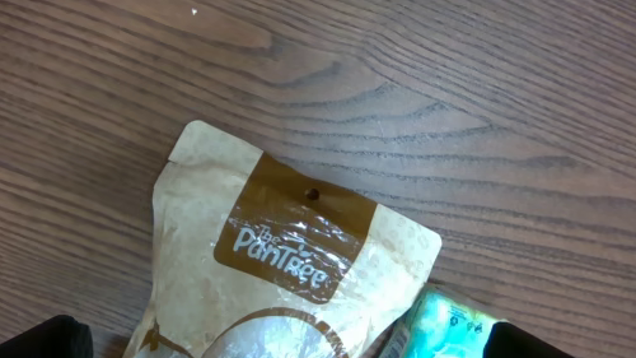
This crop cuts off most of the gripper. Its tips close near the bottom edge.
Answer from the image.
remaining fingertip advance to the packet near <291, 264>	10.9 cm
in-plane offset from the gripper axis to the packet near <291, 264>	Right 0.5 cm, then down 5.6 cm
